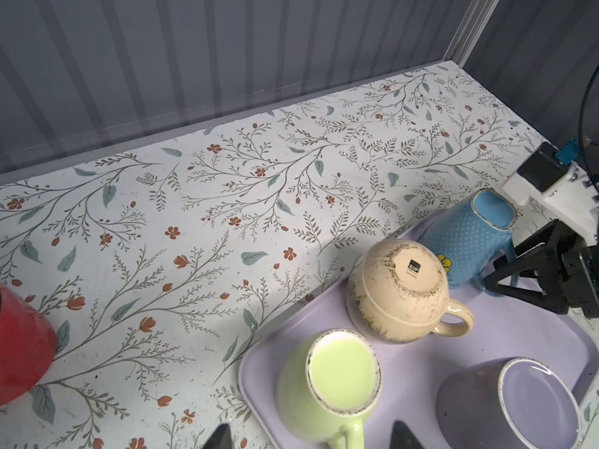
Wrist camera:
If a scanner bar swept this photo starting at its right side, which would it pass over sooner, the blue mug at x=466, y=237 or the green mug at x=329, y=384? The blue mug.
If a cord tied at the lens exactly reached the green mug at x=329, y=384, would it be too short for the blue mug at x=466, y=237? Yes.
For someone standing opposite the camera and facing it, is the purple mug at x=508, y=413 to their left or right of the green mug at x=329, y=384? Left.
